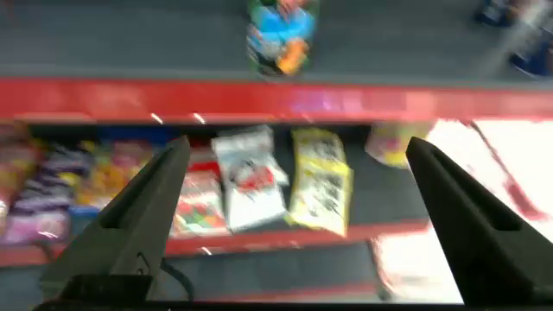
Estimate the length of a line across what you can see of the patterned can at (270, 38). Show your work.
Physical size ≈ 6.4 cm
Edges: (246, 38), (309, 38)
Size in pixels = 309 - 246 = 63 px
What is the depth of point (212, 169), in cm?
65.9
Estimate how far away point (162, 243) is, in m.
0.093
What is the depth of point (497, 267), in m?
0.072
